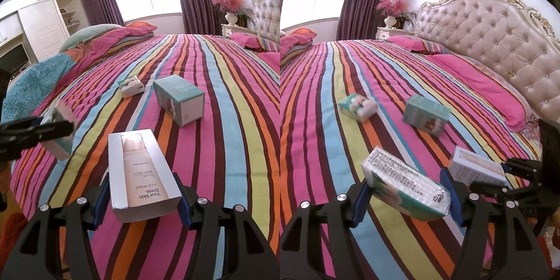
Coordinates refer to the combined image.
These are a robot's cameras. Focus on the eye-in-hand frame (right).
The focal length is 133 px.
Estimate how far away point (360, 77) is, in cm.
35.8
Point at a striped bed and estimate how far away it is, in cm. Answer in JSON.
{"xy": [311, 120], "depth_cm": 21.2}
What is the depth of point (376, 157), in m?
0.09
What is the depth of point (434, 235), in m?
0.14
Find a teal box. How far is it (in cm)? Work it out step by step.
Location: (426, 115)
Edges: (405, 106), (446, 123)
Size in the image = sqrt((446 - 405)**2 + (123 - 106)**2) = 44 px
Real size ~ 8.2 cm
Depth = focal length * real size / size in the image = 133 * 8.2 / 44 = 24.8 cm
